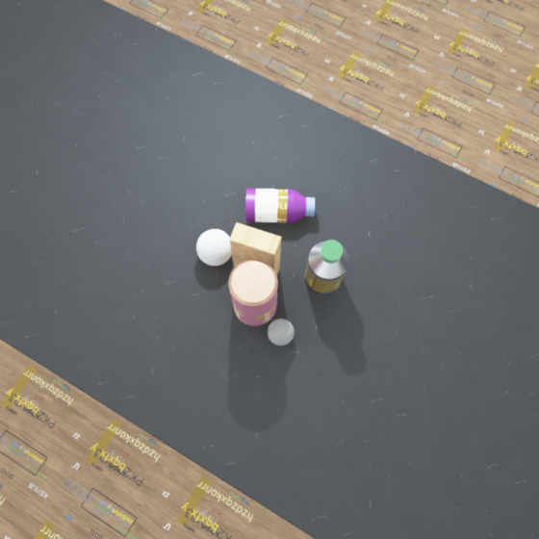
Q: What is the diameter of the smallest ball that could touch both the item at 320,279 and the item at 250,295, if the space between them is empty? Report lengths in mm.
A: Roughly 54 mm
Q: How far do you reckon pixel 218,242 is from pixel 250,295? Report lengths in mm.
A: Roughly 134 mm
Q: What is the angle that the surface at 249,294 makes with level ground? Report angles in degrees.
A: Roughly 0°
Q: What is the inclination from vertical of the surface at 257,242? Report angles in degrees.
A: Roughly 89°
